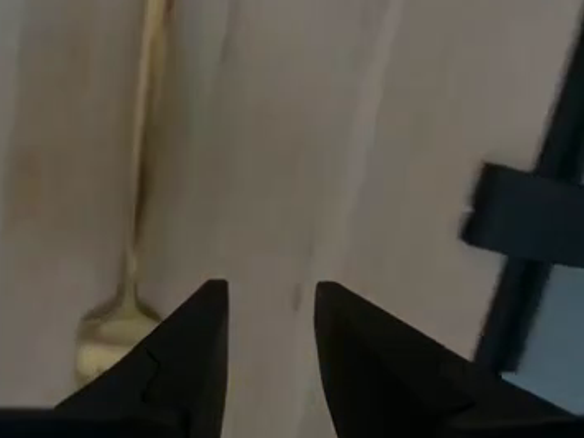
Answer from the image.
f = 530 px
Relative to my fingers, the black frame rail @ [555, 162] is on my right.
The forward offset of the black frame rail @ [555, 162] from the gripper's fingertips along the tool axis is 7.5 cm.
